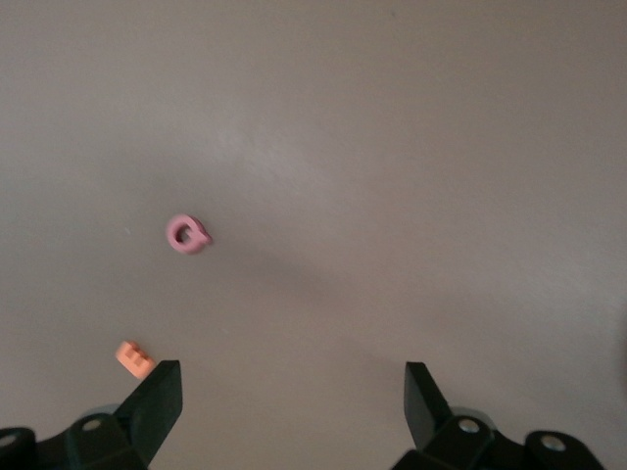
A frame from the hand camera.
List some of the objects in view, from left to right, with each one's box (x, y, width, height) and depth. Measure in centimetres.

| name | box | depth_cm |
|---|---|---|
| orange toy brick | [116, 341, 40, 38] | 35.5 |
| pink ring | [167, 214, 46, 41] | 34.8 |

